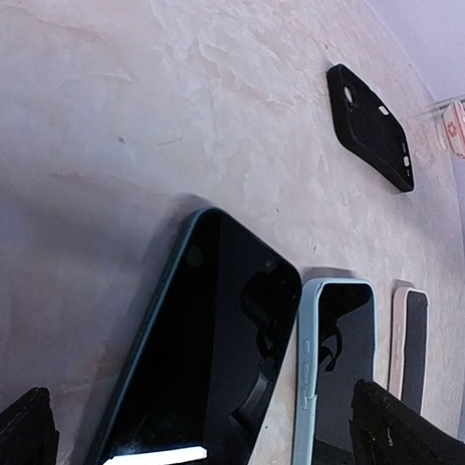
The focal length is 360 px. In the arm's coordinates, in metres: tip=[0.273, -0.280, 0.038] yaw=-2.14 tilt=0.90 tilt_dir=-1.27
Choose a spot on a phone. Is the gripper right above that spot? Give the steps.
Phone: at (191, 398)
Where the gripper would land: (153, 391)
Offset right in the picture ≈ 0.017 m
Offset up in the picture ≈ -0.006 m
Picture right, in the arm's axes = (cos(yaw), sin(yaw)) = (cos(-2.14), sin(-2.14)) = (-0.539, -0.842)
Picture up, in the arm's axes = (-sin(yaw), cos(yaw)) = (0.842, -0.539)
Move = offset right × picture right + offset up × picture up = 0.017 × (-0.539, -0.842) + (-0.006) × (0.842, -0.539) = (-0.014, -0.011) m
New position = tip + move = (0.273, -0.280) + (-0.014, -0.011) = (0.259, -0.291) m
Length of the move = √((-0.014)² + (-0.011)²) = 0.018 m
Lined up (within 0.02 m)? 0.018 < 0.02, so yes
